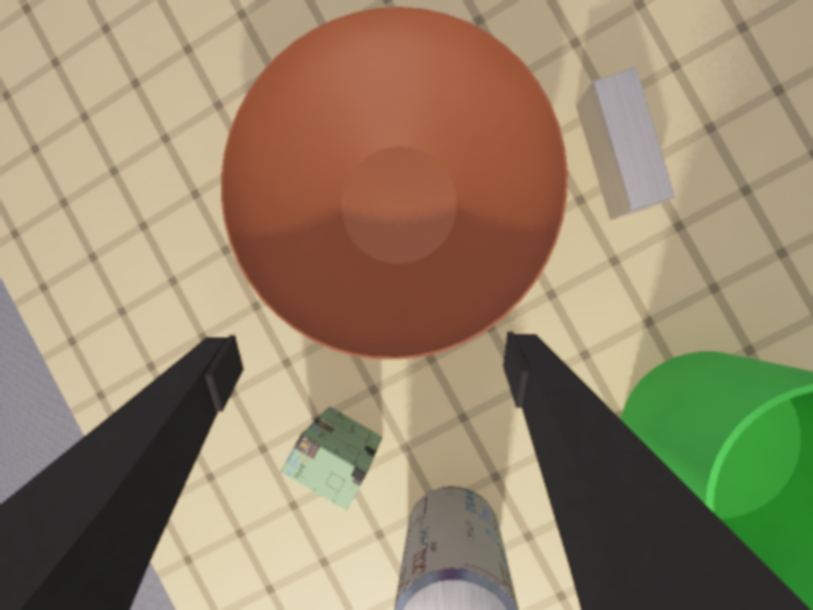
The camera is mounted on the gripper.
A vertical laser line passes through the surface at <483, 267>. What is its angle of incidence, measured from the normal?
39 deg

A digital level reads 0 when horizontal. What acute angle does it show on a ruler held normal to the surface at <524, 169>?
46 deg

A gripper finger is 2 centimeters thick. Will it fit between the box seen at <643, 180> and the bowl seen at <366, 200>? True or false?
True

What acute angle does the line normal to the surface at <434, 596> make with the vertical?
0 deg

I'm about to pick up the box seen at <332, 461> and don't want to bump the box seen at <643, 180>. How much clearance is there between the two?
25 centimeters

